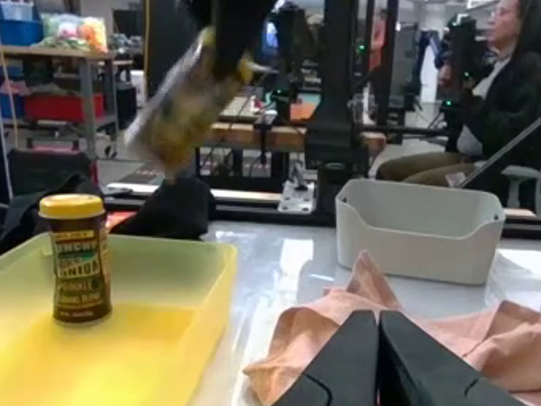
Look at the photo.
Input: Could you estimate how far the yellow-lidded spice jar at (70, 211) is from the camera?
A: 75.7 centimeters
B: 245.0 centimeters
C: 136.2 centimeters
D: 42.1 centimeters
Output: D
Input: Check the length of the yellow-lidded spice jar at (70, 211).
A: 19.0 centimeters
B: 11.6 centimeters
C: 7.1 centimeters
Output: B
